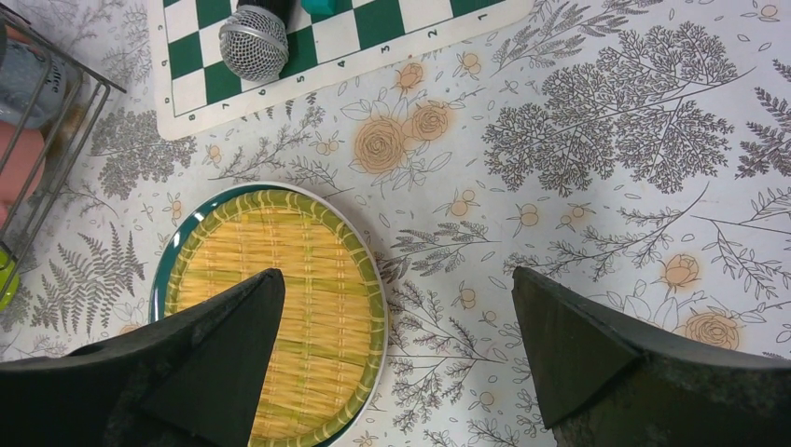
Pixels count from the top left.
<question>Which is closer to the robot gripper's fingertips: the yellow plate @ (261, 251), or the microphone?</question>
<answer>yellow plate</answer>
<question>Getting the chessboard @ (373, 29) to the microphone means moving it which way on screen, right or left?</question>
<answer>left</answer>
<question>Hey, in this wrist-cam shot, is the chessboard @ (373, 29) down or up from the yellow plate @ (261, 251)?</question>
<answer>up</answer>
